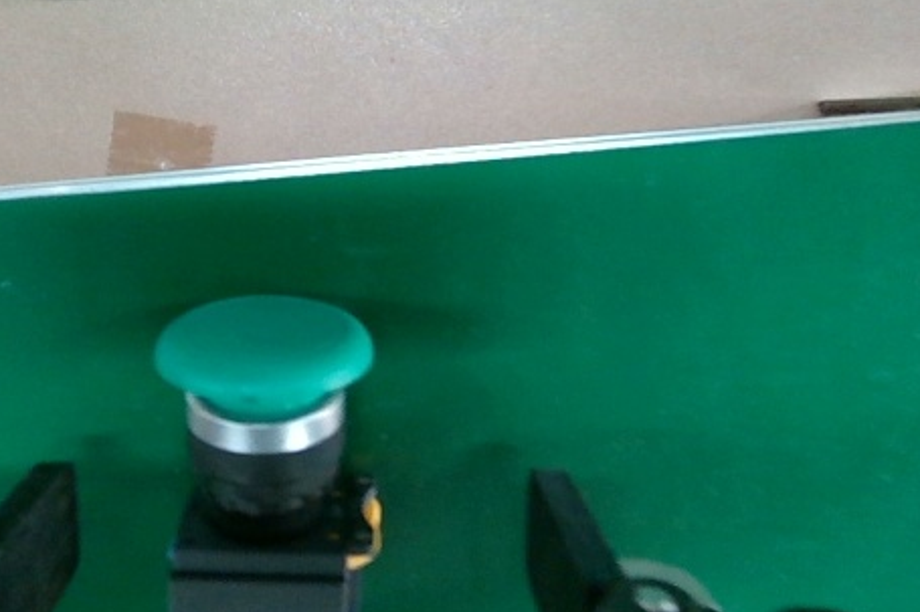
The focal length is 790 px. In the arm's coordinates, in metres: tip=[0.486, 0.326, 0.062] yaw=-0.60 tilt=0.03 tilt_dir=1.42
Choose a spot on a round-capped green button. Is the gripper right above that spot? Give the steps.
Round-capped green button: at (263, 358)
Going straight down, the gripper lands at: (309, 489)
Error right in the image ≈ -0.007 m
Error up in the image ≈ 0.034 m
Image right, in the arm's axes = (cos(yaw), sin(yaw)) = (cos(-0.60), sin(-0.60)) = (0.825, -0.565)
Image up, in the arm's axes = (-sin(yaw), cos(yaw)) = (0.565, 0.825)
Move = error right × image right + error up × image up = -0.007 × (0.825, -0.565) + 0.034 × (0.565, 0.825) = (0.013, 0.032) m
New position = tip + move = (0.486, 0.326) + (0.013, 0.032) = (0.499, 0.358) m
Length of the move = √(0.013² + 0.032²) = 0.035 m
Lined up (within 0.02 m)? 0.035 ≥ 0.02, so no
